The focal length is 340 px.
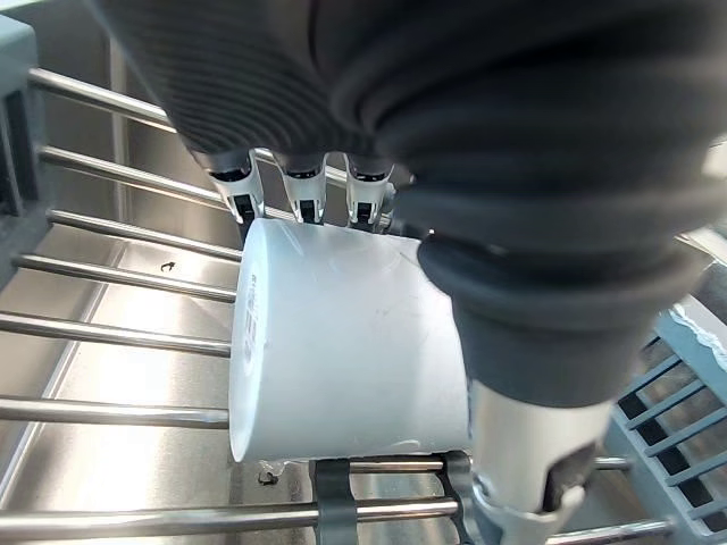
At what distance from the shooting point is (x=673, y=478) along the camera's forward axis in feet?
0.664

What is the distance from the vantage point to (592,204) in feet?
0.166

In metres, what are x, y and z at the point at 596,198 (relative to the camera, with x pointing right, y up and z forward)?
(0.033, 0.012, 0.050)

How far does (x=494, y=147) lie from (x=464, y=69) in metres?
0.012

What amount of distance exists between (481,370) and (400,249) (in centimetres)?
6.5

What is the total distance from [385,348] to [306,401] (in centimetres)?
3.0

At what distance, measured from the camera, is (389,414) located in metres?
0.119

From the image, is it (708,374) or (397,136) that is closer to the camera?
(397,136)

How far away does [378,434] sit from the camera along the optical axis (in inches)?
4.82

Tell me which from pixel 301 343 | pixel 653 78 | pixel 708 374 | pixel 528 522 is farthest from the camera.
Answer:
pixel 708 374

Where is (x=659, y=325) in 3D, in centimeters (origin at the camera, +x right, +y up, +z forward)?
(19.8, -3.0, 23.7)

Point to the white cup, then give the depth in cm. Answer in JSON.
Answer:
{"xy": [352, 341], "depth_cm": 11.0}

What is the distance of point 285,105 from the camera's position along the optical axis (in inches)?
2.79

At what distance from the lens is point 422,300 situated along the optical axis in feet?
0.381

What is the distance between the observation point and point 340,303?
0.111 m

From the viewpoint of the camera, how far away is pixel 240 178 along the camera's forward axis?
0.125 metres

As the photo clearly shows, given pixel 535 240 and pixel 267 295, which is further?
pixel 267 295

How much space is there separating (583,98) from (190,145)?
0.091 meters
